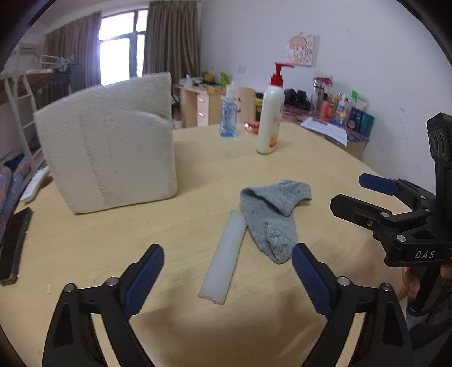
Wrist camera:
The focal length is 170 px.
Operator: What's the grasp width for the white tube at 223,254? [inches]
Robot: approximately 0.9 inches
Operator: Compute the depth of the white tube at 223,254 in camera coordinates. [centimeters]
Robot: approximately 16.0 centimeters
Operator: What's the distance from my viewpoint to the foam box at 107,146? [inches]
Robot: approximately 5.9 inches
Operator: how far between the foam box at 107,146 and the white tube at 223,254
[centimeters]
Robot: approximately 16.8 centimeters
